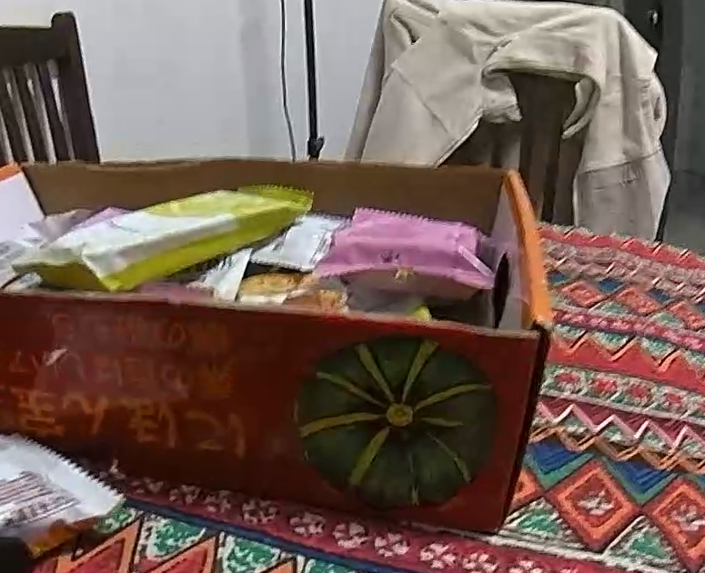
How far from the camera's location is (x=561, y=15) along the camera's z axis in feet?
3.463

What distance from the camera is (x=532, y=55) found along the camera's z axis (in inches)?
42.21

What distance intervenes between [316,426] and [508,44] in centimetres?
104.1

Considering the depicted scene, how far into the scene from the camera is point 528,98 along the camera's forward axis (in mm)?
1109

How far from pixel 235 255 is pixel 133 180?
0.130 metres

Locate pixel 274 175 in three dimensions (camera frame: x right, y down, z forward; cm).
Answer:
(-4.4, -6.6, 39.8)

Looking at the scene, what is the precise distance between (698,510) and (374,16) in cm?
170.0

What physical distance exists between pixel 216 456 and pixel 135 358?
4.0 cm

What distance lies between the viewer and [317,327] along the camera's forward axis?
179 millimetres

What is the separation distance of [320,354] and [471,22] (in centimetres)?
105.7

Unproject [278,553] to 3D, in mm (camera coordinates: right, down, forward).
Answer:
(-20, 77, 185)

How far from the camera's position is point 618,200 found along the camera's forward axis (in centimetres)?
108.1

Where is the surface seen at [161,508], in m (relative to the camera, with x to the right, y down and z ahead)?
(-0.060, 0.070, 0.200)

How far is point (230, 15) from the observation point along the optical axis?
1.750m

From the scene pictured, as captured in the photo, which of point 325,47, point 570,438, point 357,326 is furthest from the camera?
point 325,47

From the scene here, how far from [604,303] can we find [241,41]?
1.666 m

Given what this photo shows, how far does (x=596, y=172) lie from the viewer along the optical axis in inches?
42.67

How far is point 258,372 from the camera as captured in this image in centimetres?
18.8

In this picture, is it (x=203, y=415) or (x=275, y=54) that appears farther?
(x=275, y=54)

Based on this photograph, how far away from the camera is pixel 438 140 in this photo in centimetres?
113.9

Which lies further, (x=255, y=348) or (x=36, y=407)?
(x=36, y=407)

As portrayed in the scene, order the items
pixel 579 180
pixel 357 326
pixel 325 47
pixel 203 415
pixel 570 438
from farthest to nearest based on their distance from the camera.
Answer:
pixel 325 47 → pixel 579 180 → pixel 570 438 → pixel 203 415 → pixel 357 326
